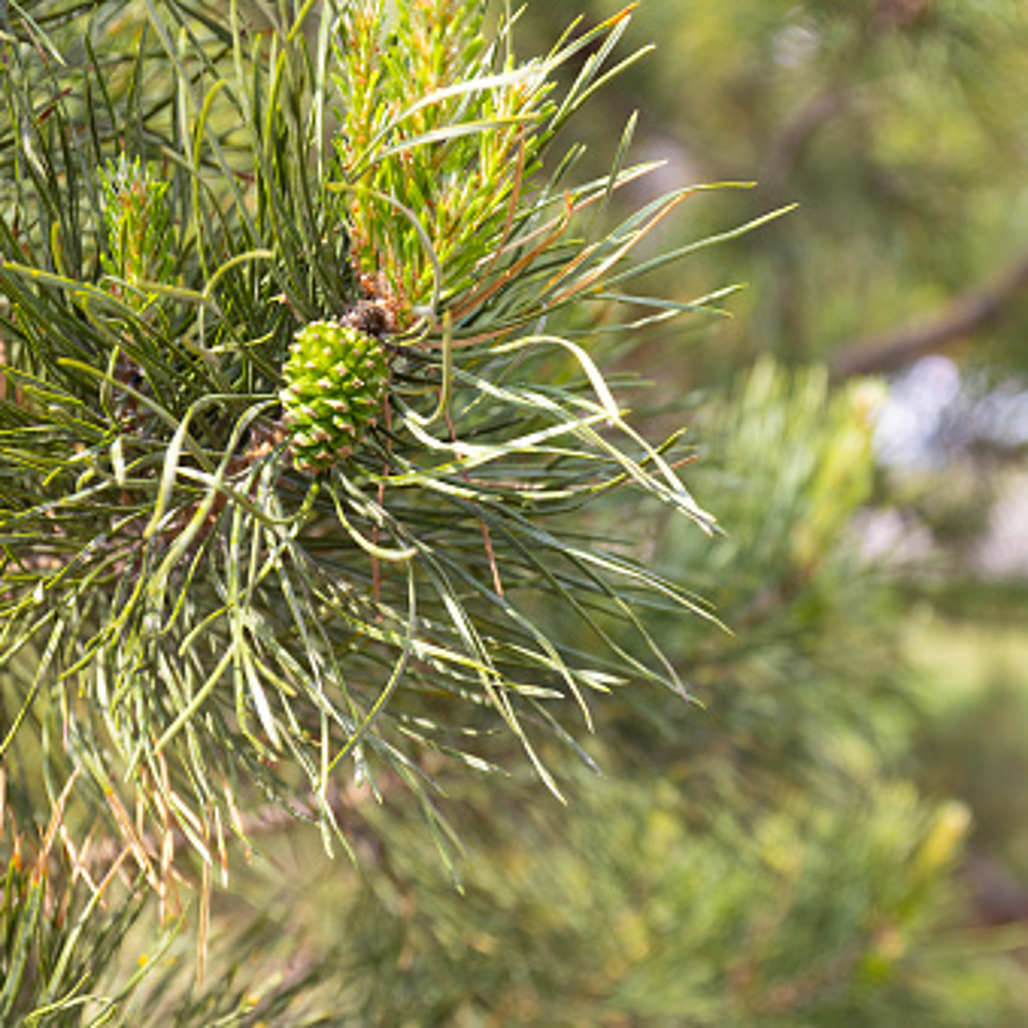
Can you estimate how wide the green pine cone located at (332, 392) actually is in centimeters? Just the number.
2.4

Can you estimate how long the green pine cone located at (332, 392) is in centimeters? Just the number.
3.4

